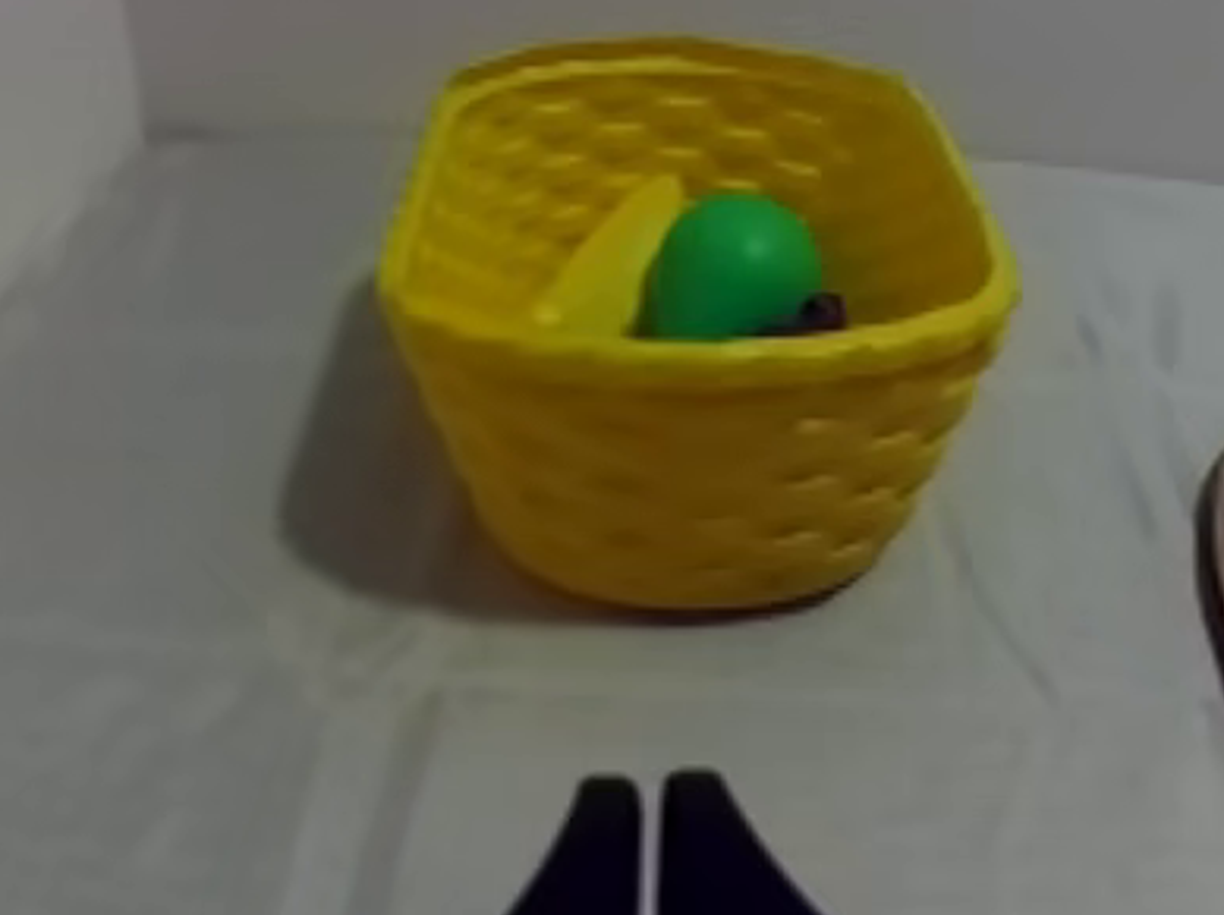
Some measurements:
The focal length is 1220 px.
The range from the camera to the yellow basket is 32.4cm.
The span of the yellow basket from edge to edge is 16.5cm.
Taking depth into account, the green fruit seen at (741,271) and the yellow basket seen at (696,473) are 13.3cm apart.
